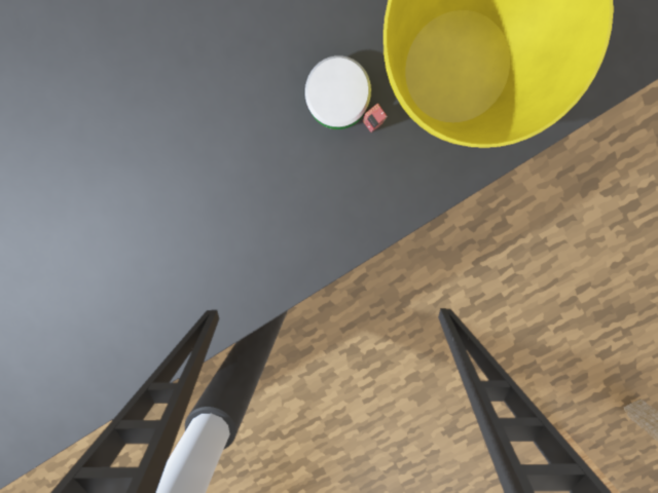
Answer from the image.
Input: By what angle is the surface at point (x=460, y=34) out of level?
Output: 0°
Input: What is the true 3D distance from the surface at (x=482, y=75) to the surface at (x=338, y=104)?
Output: 19.6 centimetres
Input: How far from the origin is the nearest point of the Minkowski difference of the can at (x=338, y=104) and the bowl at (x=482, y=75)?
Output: 3.3 centimetres
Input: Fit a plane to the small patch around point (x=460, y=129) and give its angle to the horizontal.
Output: 65°
